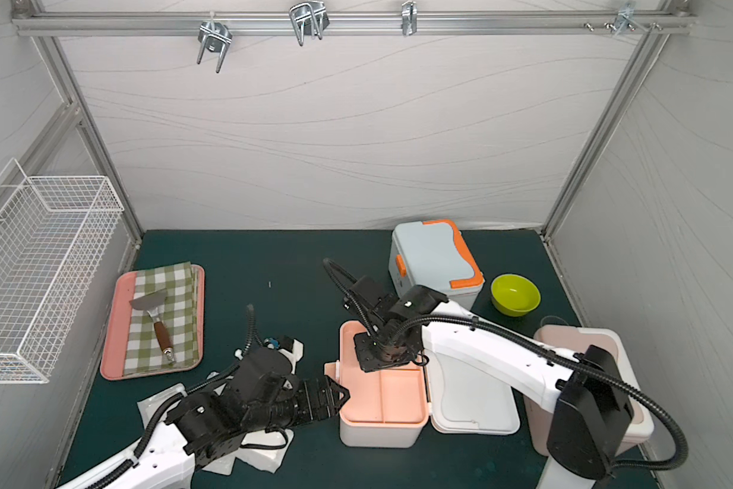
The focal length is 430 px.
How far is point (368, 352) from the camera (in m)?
0.755
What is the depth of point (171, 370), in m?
0.946
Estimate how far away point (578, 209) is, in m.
1.152
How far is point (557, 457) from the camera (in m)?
0.504
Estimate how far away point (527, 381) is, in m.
0.492
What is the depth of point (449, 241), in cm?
101.2
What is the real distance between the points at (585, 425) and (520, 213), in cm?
89.0
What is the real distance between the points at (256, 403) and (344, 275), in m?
0.280
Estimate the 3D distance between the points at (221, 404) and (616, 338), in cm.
75.2
